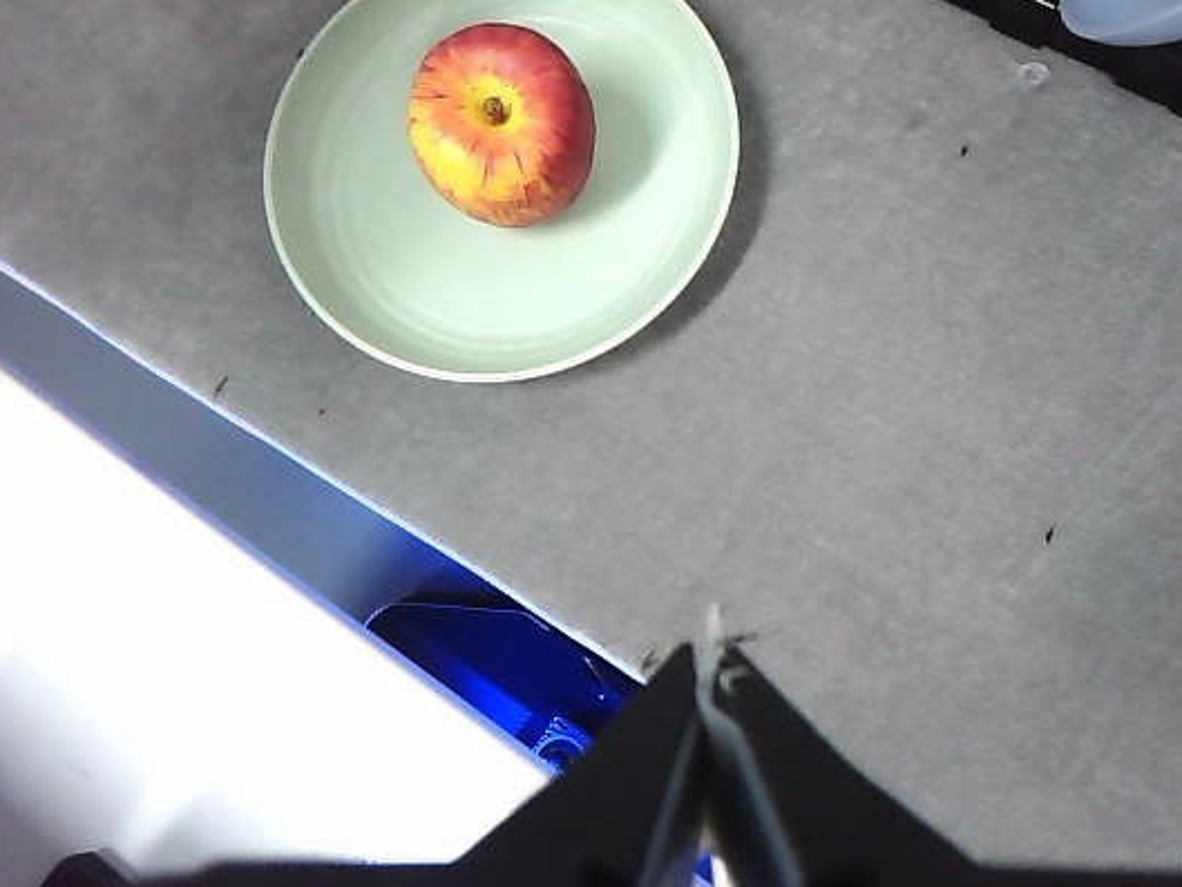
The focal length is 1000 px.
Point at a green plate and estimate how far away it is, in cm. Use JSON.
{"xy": [628, 235], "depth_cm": 42.2}
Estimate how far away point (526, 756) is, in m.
0.393
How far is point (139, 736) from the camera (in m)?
0.391
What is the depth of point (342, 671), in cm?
39.5
